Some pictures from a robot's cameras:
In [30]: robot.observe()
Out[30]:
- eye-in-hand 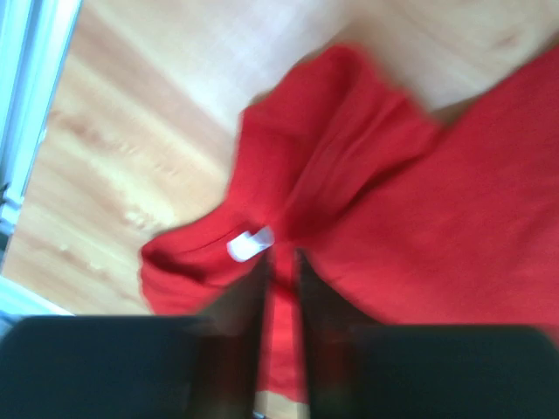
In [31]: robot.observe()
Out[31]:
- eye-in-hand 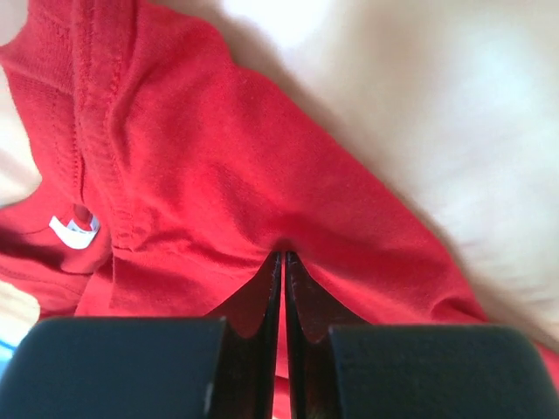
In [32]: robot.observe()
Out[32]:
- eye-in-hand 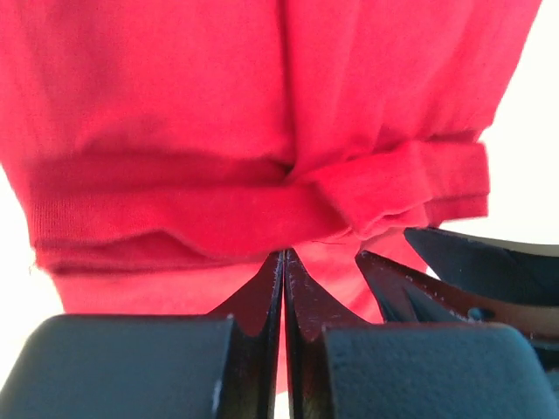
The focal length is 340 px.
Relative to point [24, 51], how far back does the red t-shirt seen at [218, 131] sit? around 3.6 centimetres
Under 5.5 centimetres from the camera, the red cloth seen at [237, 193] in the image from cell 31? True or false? false
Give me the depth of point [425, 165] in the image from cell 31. around 10.6 centimetres
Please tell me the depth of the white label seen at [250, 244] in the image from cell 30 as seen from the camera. around 19.6 centimetres
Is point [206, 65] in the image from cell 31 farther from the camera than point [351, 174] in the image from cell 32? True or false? false
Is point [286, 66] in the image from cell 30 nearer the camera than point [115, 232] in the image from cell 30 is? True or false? true
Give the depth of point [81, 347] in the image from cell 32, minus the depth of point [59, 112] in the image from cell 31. -9.5 centimetres
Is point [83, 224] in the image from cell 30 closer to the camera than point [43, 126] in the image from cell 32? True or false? false
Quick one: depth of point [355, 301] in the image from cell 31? around 14.4 centimetres
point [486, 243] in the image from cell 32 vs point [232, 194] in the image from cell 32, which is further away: point [486, 243] in the image from cell 32
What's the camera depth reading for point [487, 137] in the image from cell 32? around 22.5 centimetres
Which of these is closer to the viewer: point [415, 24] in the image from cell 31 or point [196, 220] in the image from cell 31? point [415, 24] in the image from cell 31
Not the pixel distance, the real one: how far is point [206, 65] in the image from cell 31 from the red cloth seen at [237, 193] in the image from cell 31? around 4.5 centimetres
